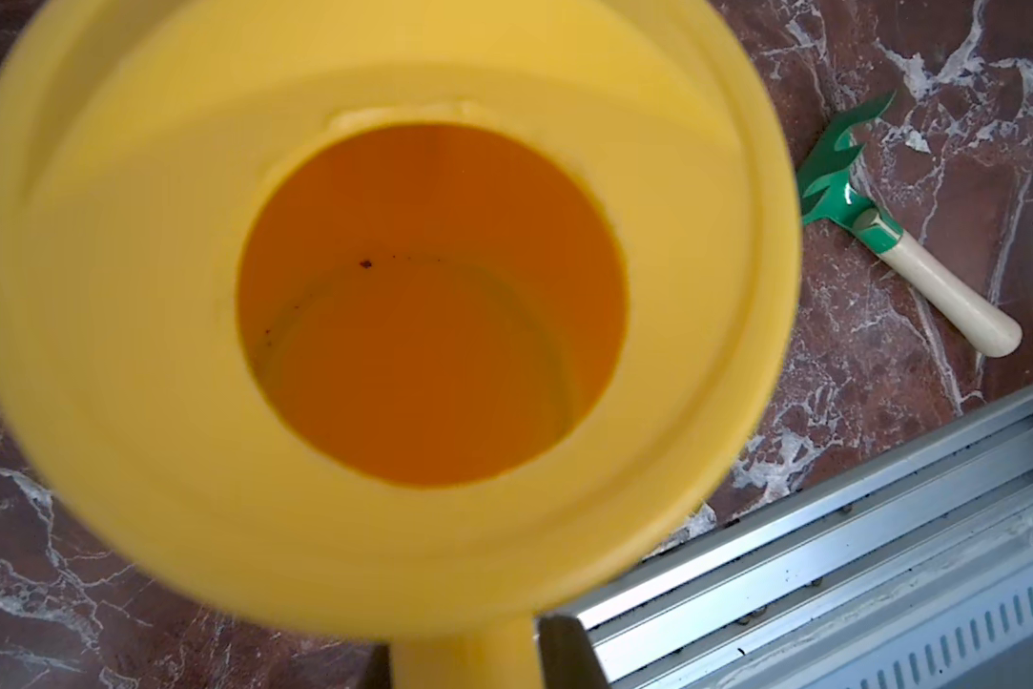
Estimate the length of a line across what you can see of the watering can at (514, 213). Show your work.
Actual span ≈ 7.4 cm
Opposite edges: (151, 573), (716, 13)
Span in pixels = √((716 - 151)² + (573 - 13)²) = 796 px
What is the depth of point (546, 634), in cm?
6.7
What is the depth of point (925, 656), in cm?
36.5
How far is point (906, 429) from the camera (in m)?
0.359
